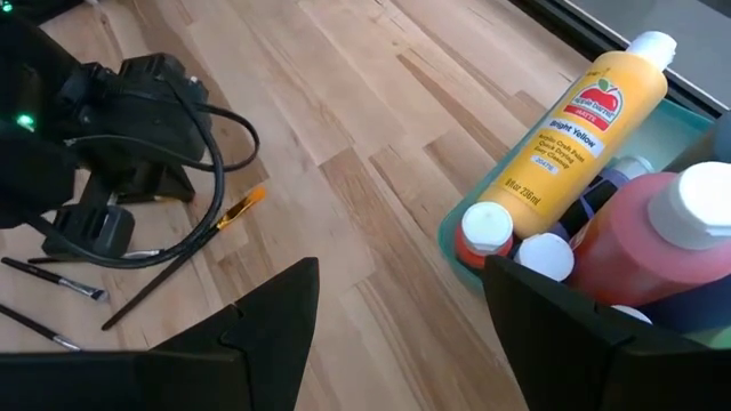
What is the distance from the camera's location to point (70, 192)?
0.642 ft

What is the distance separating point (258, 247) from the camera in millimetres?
331

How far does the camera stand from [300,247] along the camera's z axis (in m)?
0.32

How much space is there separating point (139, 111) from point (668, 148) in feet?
1.25

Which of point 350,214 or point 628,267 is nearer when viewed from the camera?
point 628,267

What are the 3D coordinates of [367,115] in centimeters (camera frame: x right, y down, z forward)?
(-0.5, -8.9, 37.1)

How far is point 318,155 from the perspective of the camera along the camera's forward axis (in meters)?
0.36

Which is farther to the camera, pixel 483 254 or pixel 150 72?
pixel 150 72

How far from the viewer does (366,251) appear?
313mm

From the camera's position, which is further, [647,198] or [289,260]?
[289,260]

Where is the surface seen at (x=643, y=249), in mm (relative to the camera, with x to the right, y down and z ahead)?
(111, 18, 150)

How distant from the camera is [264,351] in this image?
0.07 m

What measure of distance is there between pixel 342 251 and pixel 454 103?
18.0 centimetres

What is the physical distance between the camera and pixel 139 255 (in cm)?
34.8

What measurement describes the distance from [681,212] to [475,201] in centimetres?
12.2

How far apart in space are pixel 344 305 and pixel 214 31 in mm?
388

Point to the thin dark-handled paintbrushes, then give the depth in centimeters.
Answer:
[69, 284], 34.2 centimeters

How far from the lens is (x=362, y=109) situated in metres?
0.38
